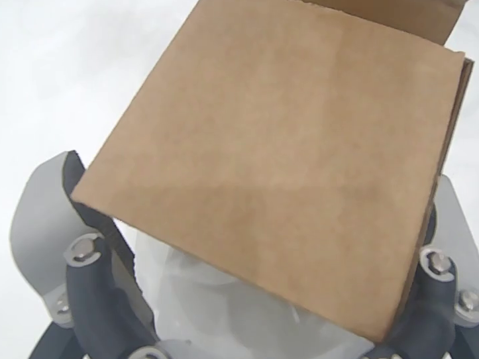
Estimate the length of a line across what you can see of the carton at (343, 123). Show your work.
Real span ~ 8.5 cm
Edges: (171, 42), (440, 169)
Apparent span = sqrt((440 - 171)**2 + (169 - 42)**2) = 297 px
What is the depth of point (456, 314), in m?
0.074
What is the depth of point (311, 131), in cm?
8.3
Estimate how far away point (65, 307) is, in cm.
7.6
